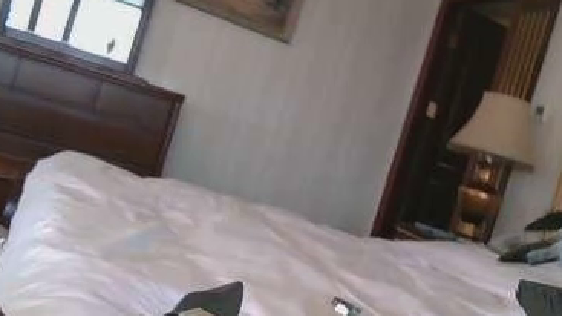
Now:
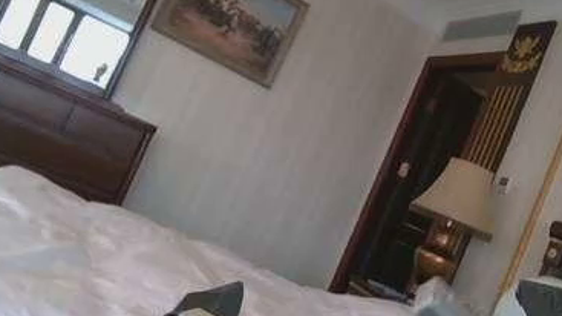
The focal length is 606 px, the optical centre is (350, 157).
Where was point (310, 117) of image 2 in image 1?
[332, 67]
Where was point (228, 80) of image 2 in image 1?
[247, 39]
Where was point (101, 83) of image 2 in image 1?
[119, 58]
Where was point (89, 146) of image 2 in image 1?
[121, 122]
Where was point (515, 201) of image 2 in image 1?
[554, 129]
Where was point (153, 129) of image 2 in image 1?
[181, 98]
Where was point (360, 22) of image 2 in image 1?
out of view
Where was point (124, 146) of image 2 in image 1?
[155, 118]
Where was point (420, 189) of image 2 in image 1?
[452, 127]
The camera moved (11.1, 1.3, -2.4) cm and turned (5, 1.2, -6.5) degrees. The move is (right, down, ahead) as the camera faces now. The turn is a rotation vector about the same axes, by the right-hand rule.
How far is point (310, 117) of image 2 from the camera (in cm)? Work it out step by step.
Match in image 1: (332, 67)
Lens distortion: small
Without the rotation = (332, 67) rotated by (-5, -1.2, 6.5) degrees = (327, 118)
Shift in x = 327 - 310 = 17 px
Pixels from centre = 327 - 350 = -23 px
Depth = (focal length * move right - pixels from centre * move ahead) / shift = (606 * 11.1 - (-23) * (-2.4)) / 17 = (6726.6 - 55.2) / 17 = 6671.4 / 17 = 392.4 cm
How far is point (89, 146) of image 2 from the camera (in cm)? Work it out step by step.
Match in image 1: (121, 122)
Lens distortion: small
Without the rotation = (121, 122) rotated by (-5, -1.2, 6.5) degrees = (110, 148)
Shift in x = 110 - 89 = 21 px
Pixels from centre = 110 - 350 = -240 px
Depth = (focal length * move right - pixels from centre * move ahead) / shift = (606 * 11.1 - (-240) * (-2.4)) / 21 = (6726.6 - 576) / 21 = 6150.6 / 21 = 292.9 cm
